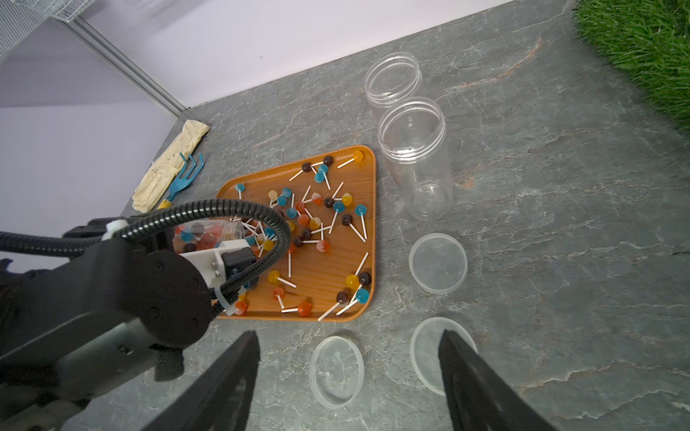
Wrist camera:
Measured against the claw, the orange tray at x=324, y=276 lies left.
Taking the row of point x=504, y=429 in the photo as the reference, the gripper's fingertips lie above it.
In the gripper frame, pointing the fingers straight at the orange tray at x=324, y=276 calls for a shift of 29 mm to the left and 110 mm down.
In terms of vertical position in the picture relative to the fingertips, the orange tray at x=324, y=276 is further up.
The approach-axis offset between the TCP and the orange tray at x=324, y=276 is 166 mm.
